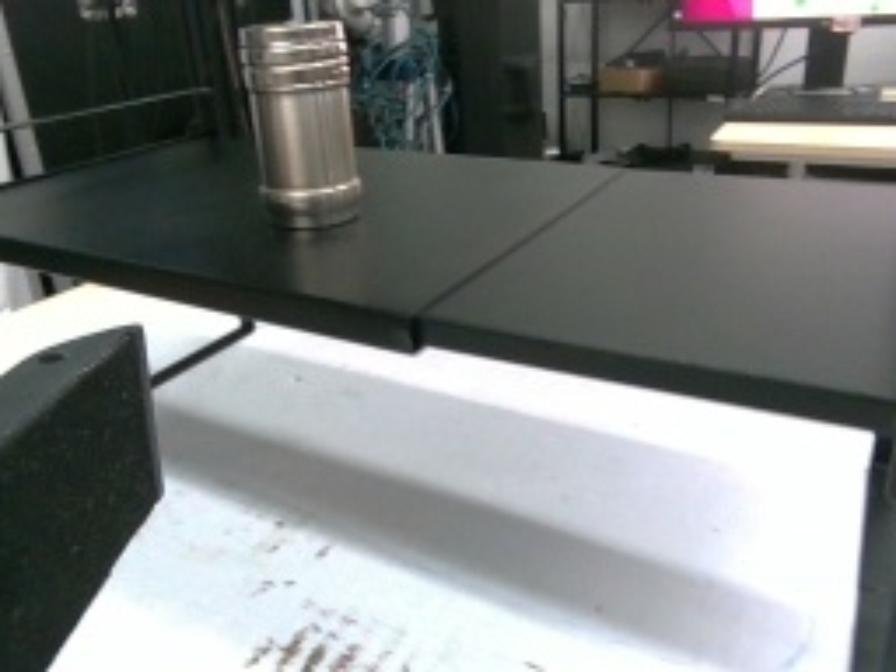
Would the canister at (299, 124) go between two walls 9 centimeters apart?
yes
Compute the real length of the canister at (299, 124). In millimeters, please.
~78 millimeters
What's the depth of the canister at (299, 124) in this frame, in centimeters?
~29.5 centimeters
